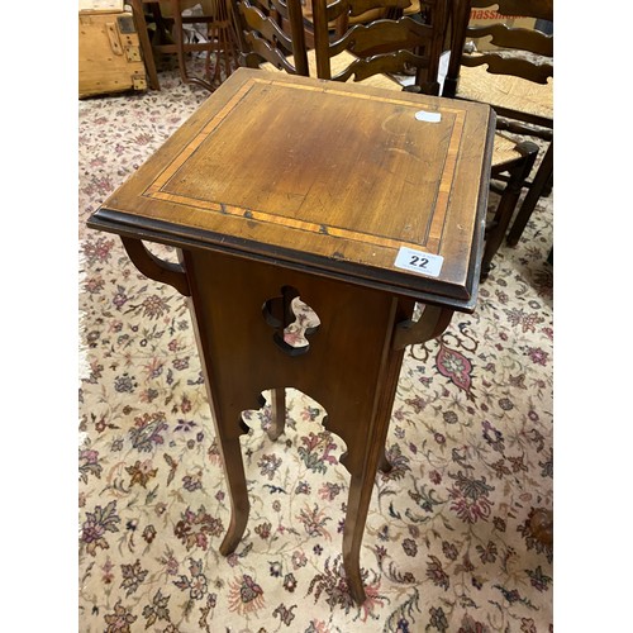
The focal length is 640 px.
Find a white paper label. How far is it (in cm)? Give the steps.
Pixel: (419, 261)
Opposite edges: (396, 257), (441, 267)
Size in pixels = √((441 − 396)² + (267 − 257)²) = 46 px
Physical size ≈ 3.6 cm
Distance = focal length × physical size / size in pixels = 640 × 3.6 / 46 = 50.1 cm
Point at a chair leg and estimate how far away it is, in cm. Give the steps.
Pixel: (508, 203)
Opposite edges: (481, 276), (531, 141)
Size in pixels = √((531 − 481)² + (276 − 141)²) = 144 px
Physical size ≈ 28.5 cm
Distance = focal length × physical size / size in pixels = 640 × 28.5 / 144 = 126.7 cm
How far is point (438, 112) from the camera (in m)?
0.672
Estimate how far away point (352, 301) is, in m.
0.543
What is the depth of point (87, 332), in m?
1.271
